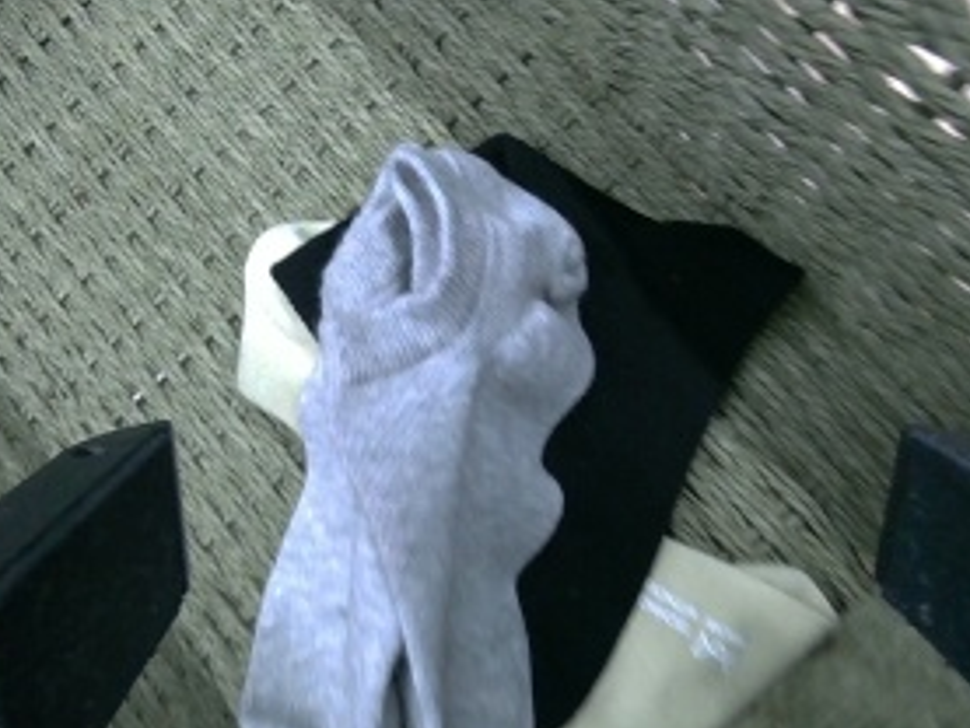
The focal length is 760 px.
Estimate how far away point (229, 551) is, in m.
0.233
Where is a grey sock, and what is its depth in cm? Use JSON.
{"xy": [453, 376], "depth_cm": 16.6}
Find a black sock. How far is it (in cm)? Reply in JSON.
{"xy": [691, 285], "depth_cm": 21.0}
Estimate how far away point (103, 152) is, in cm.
25.8
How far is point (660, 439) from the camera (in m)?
0.204
